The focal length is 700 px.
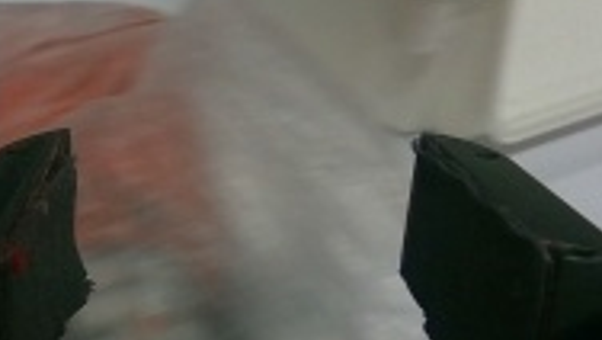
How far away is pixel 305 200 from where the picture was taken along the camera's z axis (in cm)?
25.3

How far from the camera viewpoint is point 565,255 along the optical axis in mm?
75

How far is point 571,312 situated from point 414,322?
0.161 metres

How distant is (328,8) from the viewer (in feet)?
0.888

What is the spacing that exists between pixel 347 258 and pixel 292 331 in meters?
0.039

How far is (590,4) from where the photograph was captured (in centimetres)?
37.7

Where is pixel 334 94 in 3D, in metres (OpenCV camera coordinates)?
(0.013, -0.031, 0.295)

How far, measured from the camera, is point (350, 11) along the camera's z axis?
0.258 metres

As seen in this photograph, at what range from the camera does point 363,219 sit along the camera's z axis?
0.843 ft

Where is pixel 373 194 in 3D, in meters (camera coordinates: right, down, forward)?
(0.025, 0.009, 0.267)

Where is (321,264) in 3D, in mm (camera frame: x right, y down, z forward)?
(6, 31, 235)

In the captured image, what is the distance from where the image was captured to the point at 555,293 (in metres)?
0.075

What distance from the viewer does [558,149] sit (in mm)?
304

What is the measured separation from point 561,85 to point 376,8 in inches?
4.88

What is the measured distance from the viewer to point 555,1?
375 millimetres
